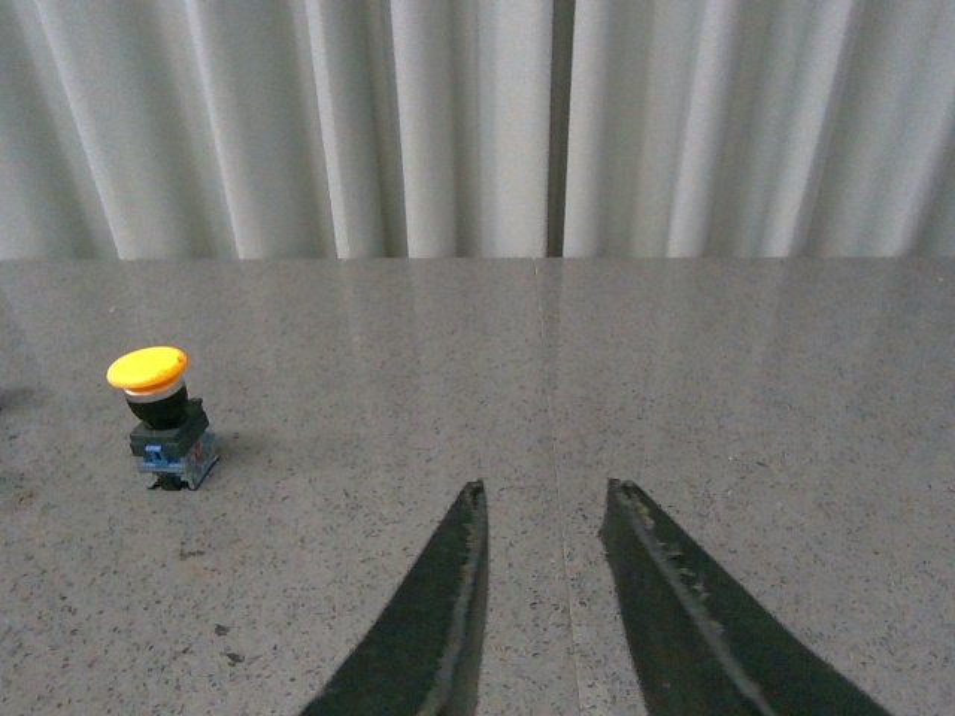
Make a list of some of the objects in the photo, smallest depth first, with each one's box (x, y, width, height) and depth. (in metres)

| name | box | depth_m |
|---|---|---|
| yellow and black toy | [106, 346, 112, 145] | 0.318 |
| white curtain | [0, 0, 955, 258] | 0.632 |

